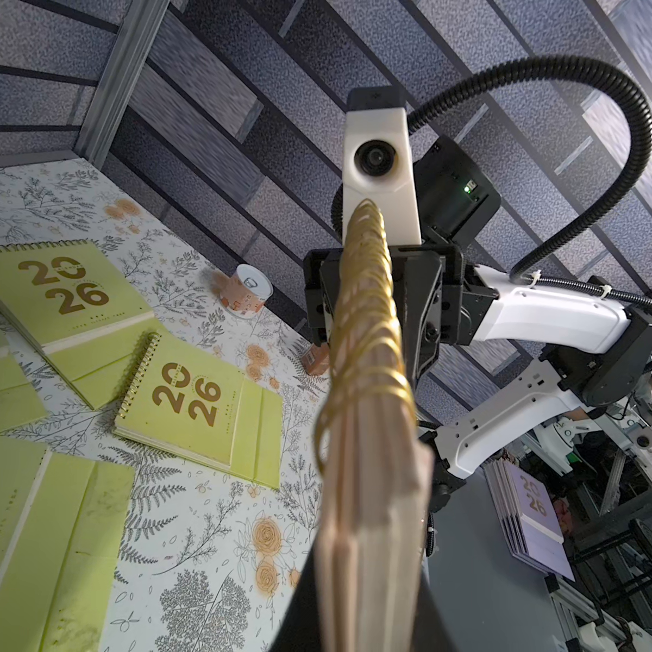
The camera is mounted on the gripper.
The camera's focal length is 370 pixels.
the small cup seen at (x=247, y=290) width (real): 0.07 m.
